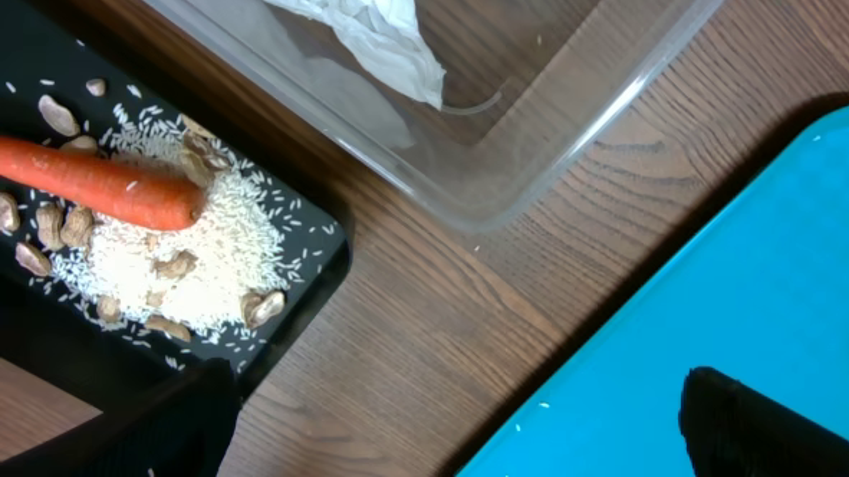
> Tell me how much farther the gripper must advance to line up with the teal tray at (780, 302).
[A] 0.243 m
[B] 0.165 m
[B]
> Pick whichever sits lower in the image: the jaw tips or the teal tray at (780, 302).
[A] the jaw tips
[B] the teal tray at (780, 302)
[A]
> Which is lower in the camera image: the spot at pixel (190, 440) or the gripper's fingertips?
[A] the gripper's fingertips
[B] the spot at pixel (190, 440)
[B]
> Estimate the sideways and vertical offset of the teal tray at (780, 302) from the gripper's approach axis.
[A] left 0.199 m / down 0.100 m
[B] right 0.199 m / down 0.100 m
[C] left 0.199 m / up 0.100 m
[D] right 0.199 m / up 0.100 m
[B]
